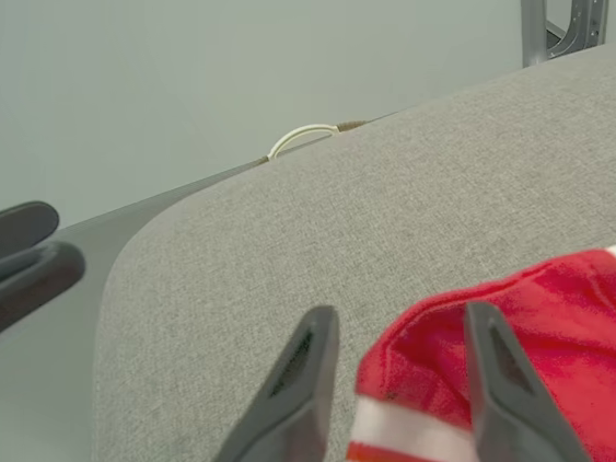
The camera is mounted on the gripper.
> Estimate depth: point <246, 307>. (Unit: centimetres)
About 27.9 centimetres.
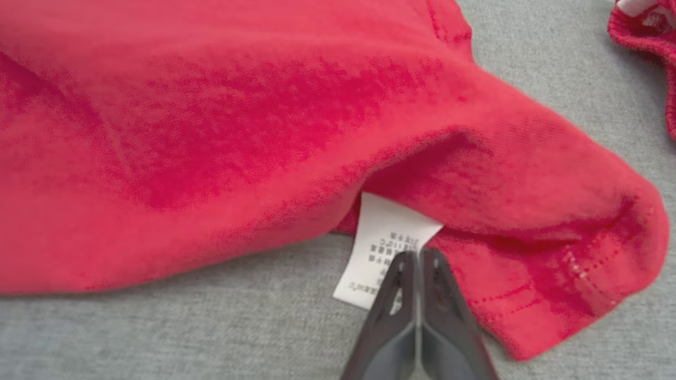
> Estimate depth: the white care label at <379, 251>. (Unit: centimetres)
About 10.8 centimetres.
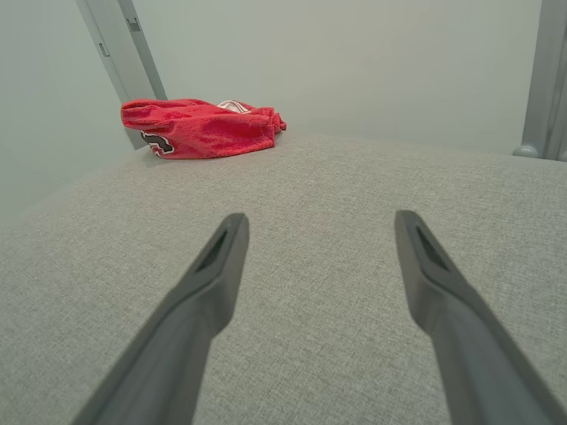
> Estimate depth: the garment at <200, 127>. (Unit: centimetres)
About 42.4 centimetres.
